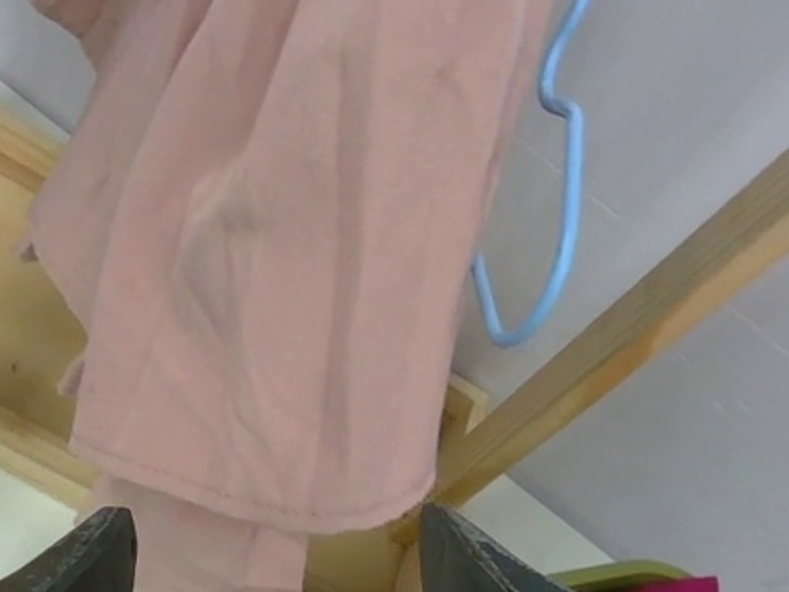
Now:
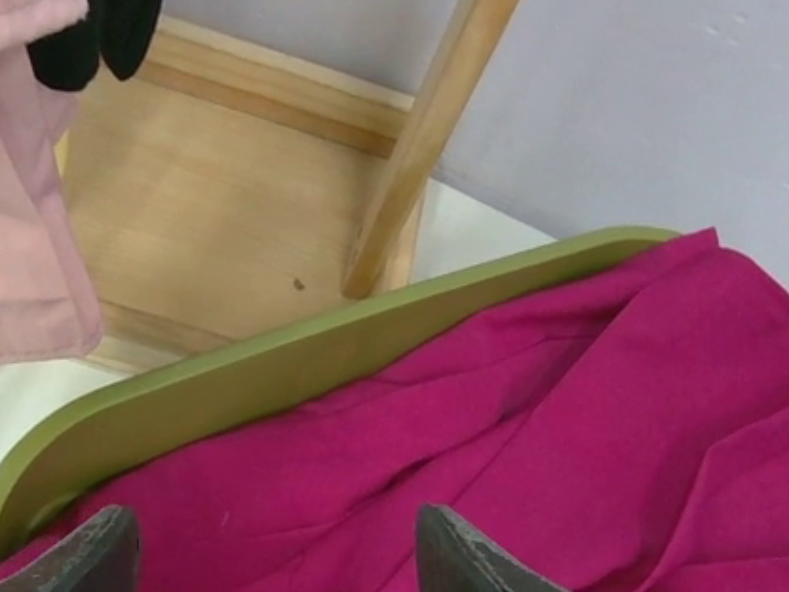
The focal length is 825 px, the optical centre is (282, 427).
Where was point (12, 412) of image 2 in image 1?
hidden
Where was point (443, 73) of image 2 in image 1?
[535, 415]
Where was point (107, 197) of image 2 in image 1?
hidden
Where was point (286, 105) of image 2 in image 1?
hidden
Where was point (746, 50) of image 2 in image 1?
[745, 426]
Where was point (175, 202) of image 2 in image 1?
hidden
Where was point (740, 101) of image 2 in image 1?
[733, 459]
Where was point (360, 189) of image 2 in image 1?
hidden
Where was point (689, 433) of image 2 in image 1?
out of view
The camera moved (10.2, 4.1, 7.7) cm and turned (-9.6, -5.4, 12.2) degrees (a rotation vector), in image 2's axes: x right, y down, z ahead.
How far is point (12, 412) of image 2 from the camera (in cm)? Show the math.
In image 1: hidden, so can't triangulate
Depth ≈ 46.4 cm
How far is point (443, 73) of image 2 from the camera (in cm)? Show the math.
In image 1: (535, 415)
Lens distortion: small
Without the rotation = (535, 415) rotated by (9.6, 5.4, -12.2) degrees = (605, 208)
Disparity in x = 605 - 443 = 162 px
Pixels from centre = 605 - 282 = 323 px
Depth = (focal length * move right - pixels from centre * move ahead) / disparity = (825 * 10.2 - 323 * 7.7) / 162 = (8415 - 2487.1) / 162 = 5927.9 / 162 = 36.6 cm
